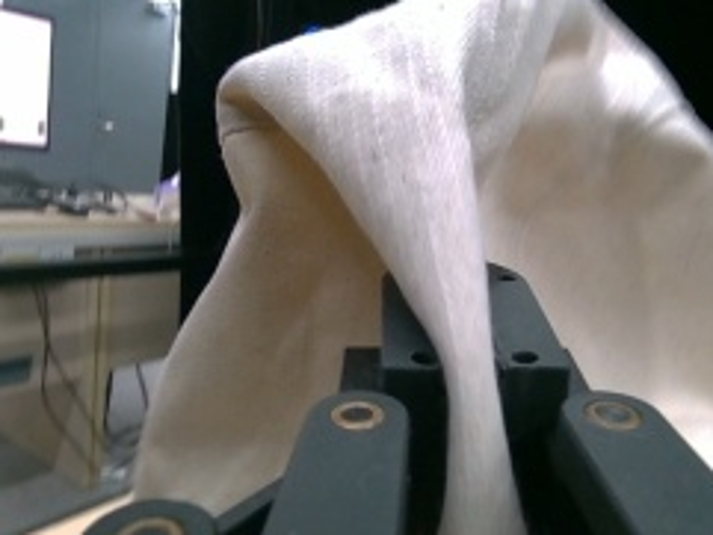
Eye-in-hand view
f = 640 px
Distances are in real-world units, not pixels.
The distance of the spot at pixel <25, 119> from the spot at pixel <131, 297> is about 0.55 m.
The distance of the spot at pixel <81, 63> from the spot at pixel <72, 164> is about 0.63 m.
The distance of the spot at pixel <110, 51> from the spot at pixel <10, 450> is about 2.99 m.
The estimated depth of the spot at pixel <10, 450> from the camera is 2.03 m.
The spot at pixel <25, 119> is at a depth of 1.74 m.
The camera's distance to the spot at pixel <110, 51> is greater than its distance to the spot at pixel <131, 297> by 2.47 m.
